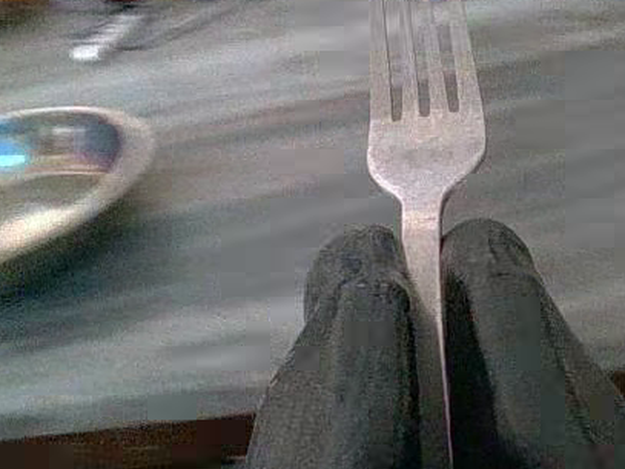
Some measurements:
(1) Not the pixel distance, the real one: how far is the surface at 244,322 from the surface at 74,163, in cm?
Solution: Approximately 13.5 cm.
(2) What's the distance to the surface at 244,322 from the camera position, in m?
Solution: I'd say 0.212 m.
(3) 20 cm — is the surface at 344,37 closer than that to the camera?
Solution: no
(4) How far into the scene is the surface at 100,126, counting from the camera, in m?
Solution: Close to 0.297 m.
